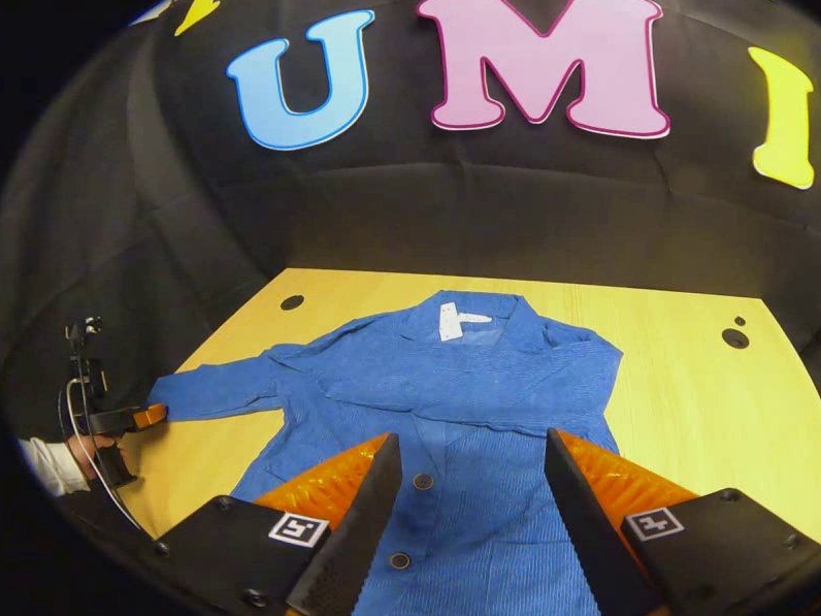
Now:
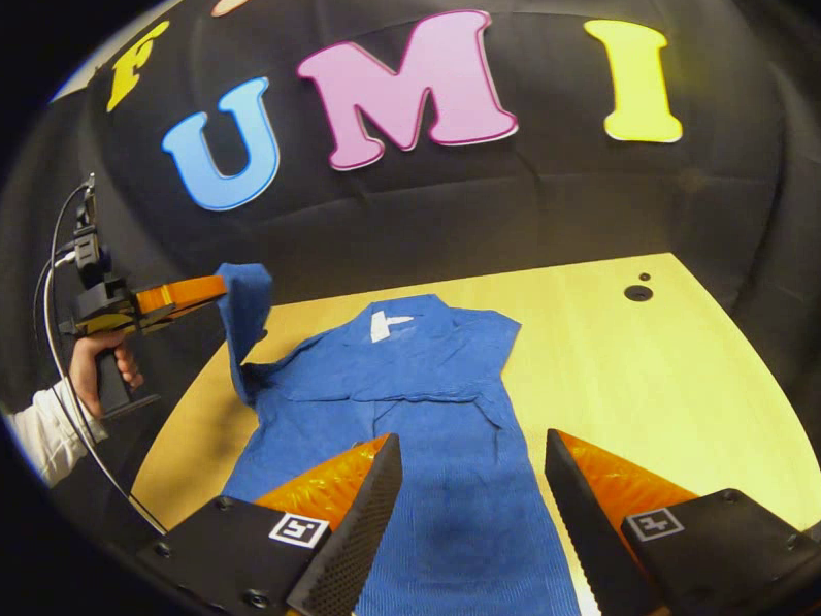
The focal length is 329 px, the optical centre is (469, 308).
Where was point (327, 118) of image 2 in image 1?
[443, 65]
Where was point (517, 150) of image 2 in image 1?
[657, 155]
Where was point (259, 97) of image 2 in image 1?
[360, 30]
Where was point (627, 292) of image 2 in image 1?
[725, 335]
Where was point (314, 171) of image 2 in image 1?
[406, 125]
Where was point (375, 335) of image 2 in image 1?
[445, 333]
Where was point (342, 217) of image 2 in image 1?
[431, 185]
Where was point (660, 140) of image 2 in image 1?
[794, 184]
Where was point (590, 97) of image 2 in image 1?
[745, 122]
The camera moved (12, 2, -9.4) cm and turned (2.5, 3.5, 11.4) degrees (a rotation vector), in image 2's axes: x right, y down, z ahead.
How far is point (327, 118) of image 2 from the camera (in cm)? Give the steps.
In image 1: (443, 65)
Lens distortion: too large to triangulate
Depth ≈ 46.0 cm
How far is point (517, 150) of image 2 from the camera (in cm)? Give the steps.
In image 1: (657, 155)
Lens distortion: too large to triangulate
Depth ≈ 50.0 cm
